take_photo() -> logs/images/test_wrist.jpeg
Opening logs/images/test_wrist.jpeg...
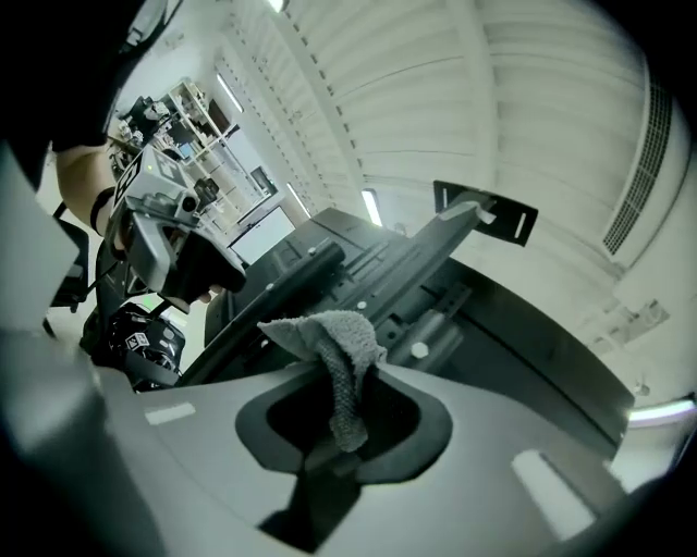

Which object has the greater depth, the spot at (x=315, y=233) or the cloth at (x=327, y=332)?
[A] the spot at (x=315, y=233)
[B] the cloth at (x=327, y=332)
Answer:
[A] the spot at (x=315, y=233)
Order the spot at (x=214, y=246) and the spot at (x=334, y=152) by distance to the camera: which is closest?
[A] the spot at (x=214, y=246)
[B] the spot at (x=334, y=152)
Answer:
[A] the spot at (x=214, y=246)
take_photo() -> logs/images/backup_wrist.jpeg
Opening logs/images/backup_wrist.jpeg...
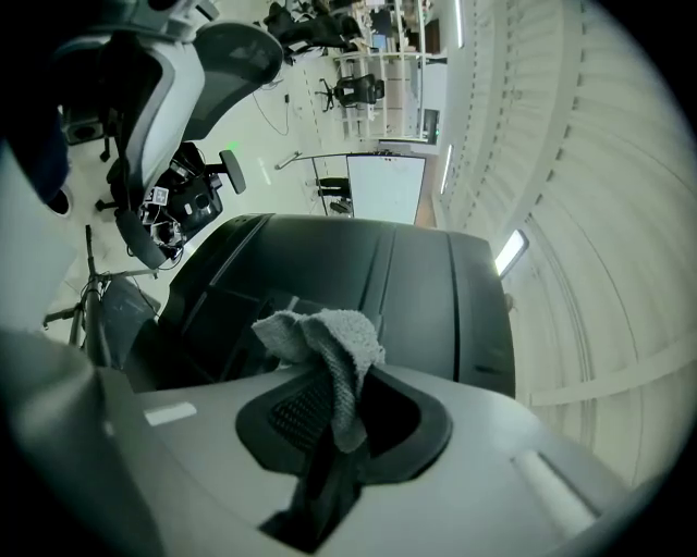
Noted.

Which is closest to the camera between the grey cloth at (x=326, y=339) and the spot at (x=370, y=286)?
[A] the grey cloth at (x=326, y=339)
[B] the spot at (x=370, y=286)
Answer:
[A] the grey cloth at (x=326, y=339)
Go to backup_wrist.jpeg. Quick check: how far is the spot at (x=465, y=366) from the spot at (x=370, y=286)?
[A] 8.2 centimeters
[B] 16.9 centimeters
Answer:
[B] 16.9 centimeters
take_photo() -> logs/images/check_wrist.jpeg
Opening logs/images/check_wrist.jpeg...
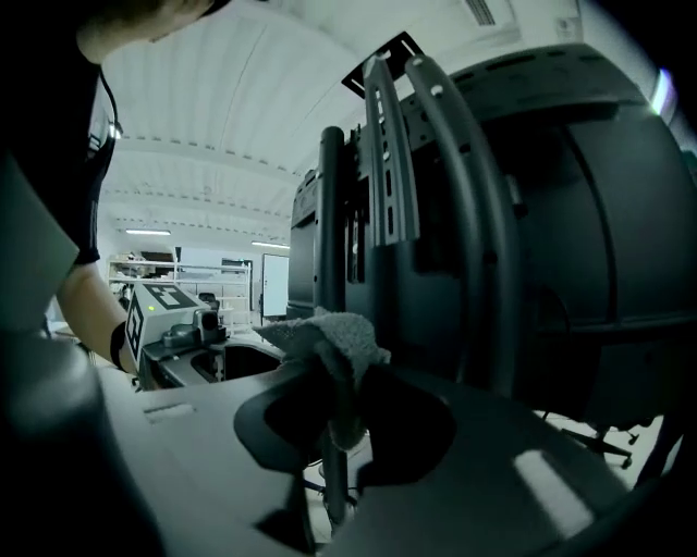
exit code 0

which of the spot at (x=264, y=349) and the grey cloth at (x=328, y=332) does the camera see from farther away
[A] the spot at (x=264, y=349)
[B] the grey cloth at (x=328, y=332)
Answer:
[A] the spot at (x=264, y=349)
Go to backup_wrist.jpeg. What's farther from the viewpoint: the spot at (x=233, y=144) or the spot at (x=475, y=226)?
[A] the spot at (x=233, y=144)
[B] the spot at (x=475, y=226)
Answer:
[B] the spot at (x=475, y=226)
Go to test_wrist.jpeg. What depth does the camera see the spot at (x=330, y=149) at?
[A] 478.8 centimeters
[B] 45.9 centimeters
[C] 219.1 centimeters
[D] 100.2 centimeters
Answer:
[C] 219.1 centimeters
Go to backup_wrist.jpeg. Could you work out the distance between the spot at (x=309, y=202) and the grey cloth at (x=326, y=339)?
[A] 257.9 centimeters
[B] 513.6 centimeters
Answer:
[A] 257.9 centimeters
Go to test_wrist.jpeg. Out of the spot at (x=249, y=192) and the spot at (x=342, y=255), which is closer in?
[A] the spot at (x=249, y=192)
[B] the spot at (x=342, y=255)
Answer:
[B] the spot at (x=342, y=255)
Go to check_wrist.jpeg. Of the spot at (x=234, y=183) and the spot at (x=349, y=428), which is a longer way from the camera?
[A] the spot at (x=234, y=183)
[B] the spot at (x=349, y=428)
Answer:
[A] the spot at (x=234, y=183)
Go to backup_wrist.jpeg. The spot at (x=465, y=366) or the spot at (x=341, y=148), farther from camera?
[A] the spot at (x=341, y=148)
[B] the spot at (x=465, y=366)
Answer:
[A] the spot at (x=341, y=148)
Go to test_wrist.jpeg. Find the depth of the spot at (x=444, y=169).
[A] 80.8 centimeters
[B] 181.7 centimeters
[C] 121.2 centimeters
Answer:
[C] 121.2 centimeters
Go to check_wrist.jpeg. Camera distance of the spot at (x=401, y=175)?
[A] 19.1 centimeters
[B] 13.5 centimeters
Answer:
[A] 19.1 centimeters
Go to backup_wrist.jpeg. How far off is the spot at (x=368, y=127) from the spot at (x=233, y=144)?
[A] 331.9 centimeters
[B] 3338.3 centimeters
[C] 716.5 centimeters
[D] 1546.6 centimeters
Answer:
[A] 331.9 centimeters
